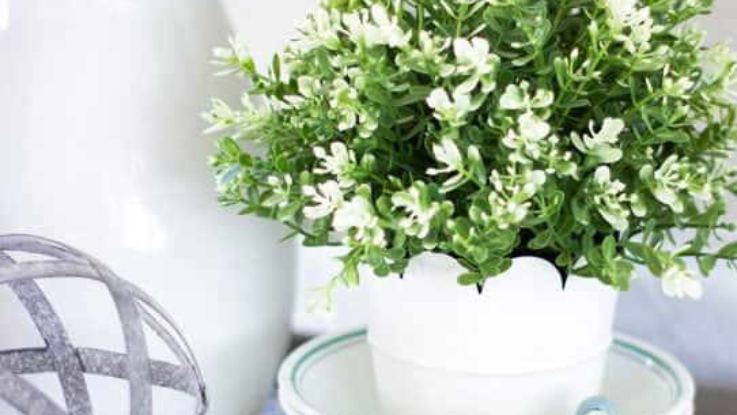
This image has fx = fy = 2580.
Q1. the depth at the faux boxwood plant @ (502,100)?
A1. Depth: 36.9 inches.

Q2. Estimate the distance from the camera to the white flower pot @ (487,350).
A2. Approximately 38.8 inches.

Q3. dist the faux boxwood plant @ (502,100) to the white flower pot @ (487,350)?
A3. 4.2 inches

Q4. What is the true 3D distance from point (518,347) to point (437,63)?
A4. About 4.6 inches.

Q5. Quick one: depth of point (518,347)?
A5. Around 38.9 inches.

